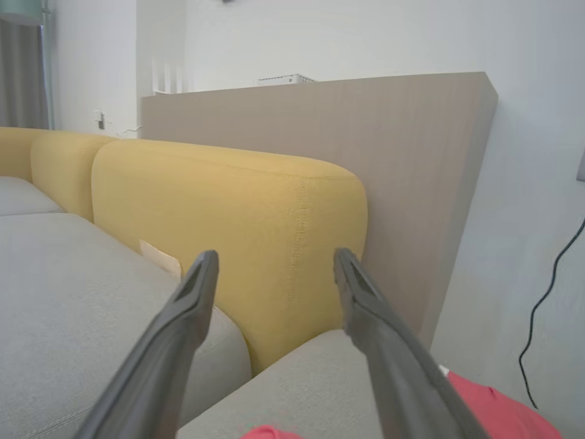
For this image, determine the depth of pixel (510, 328). Use centimeters. Just the number.
Answer: 85.0
I want to know how far pixel (131, 21) is from the camera. Use centimeters. Just the number.
Answer: 146.1
Is pixel (312, 88) farther from the camera than pixel (195, 341), or is it the other way around?
Answer: pixel (312, 88)
Pixel (315, 158) and pixel (78, 174): which is further from the camera?
Answer: pixel (78, 174)
Find the distance between pixel (313, 177) and the camera. Use centimeters. Just the number.
Answer: 61.0
